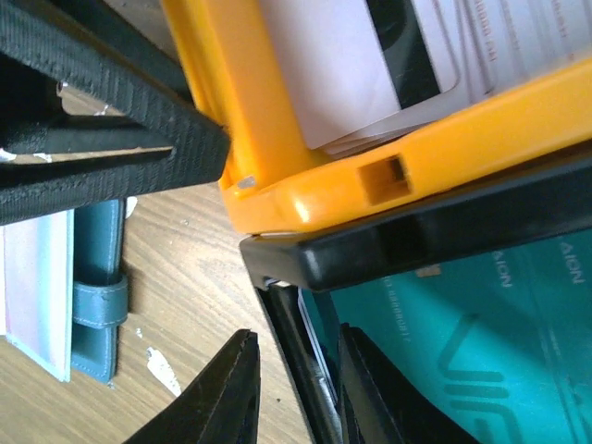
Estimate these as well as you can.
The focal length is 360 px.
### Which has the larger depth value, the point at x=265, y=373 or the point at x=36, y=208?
the point at x=265, y=373

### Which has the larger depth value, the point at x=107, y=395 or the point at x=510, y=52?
the point at x=107, y=395

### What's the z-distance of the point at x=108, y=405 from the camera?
20.2cm

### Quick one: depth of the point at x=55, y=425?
22.1cm

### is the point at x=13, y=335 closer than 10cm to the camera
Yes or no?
no

